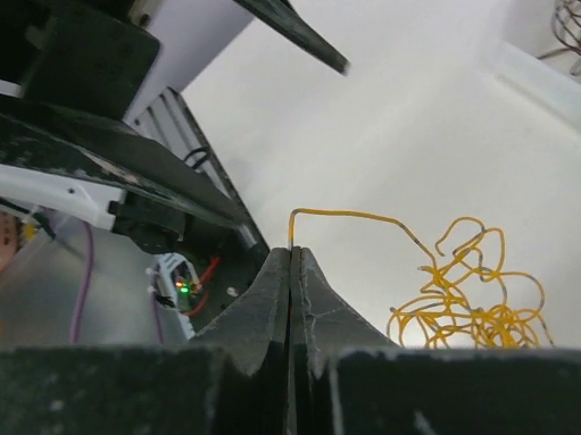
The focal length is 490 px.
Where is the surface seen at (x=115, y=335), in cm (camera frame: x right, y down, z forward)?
(-22.2, 15.0, 63.1)

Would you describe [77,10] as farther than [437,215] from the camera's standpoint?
No

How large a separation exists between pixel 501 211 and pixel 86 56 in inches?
14.06

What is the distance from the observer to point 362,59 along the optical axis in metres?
0.576

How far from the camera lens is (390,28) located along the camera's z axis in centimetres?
56.9

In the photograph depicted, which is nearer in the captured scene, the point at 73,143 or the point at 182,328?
the point at 73,143

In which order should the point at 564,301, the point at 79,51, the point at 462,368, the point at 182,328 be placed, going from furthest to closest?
the point at 182,328 > the point at 564,301 > the point at 79,51 > the point at 462,368

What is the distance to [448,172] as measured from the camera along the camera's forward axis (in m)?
0.463

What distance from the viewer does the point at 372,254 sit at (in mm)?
475

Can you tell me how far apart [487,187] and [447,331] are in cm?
13.2

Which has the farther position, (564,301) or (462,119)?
(462,119)

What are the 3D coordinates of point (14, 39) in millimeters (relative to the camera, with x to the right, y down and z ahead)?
(-97, -63, 170)

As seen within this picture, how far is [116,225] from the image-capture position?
47.5 cm

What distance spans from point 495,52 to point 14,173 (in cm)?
44.7

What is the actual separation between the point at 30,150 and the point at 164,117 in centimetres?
62.2

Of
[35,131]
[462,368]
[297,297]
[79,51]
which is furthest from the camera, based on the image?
[79,51]

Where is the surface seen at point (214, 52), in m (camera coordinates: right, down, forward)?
(-0.121, -0.264, 0.778)

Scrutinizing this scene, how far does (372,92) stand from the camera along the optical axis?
549mm

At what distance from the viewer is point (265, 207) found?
57.5 cm

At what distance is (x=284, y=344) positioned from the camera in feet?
0.258

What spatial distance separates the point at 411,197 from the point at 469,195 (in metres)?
0.055

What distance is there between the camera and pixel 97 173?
0.165 meters

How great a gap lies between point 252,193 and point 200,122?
0.175 meters
